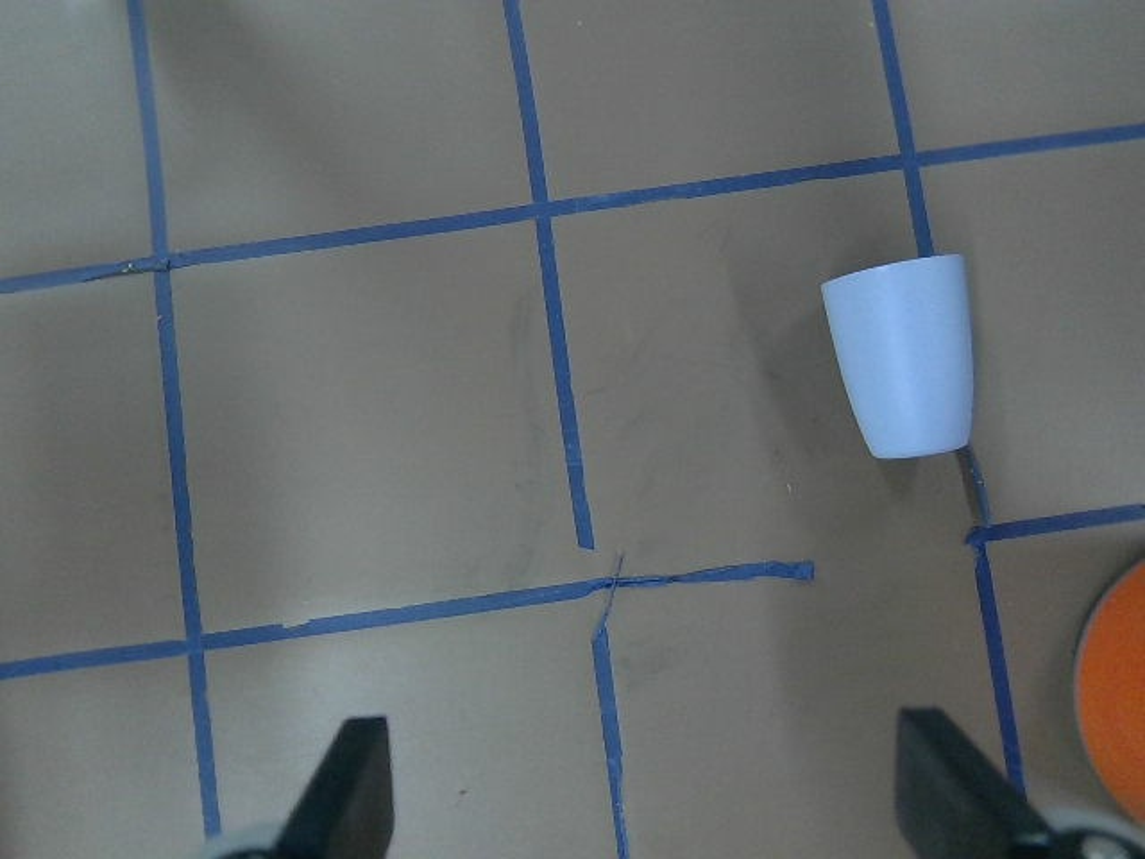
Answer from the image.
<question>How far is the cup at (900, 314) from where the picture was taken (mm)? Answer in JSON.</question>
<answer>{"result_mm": 451}</answer>
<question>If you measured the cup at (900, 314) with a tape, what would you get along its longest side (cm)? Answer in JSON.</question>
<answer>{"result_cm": 10.7}</answer>
